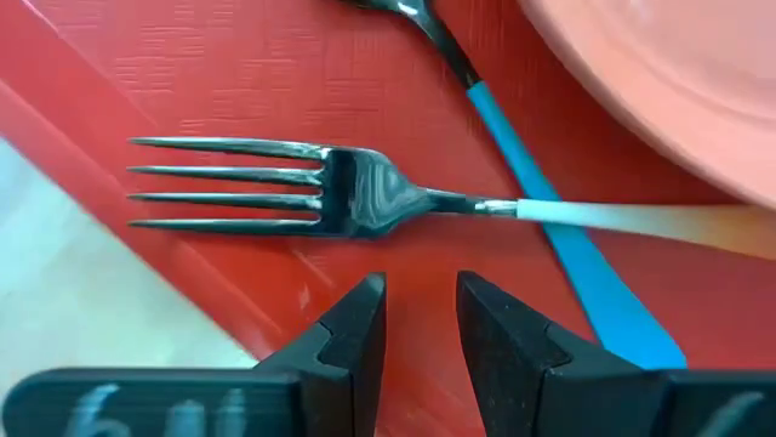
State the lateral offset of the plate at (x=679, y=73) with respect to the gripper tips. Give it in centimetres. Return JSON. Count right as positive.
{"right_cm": 7.5}

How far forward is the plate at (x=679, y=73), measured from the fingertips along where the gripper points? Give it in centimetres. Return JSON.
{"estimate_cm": 2.6}

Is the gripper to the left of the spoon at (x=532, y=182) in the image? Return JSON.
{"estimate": true}

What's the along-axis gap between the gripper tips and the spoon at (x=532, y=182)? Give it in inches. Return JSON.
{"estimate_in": 0.7}

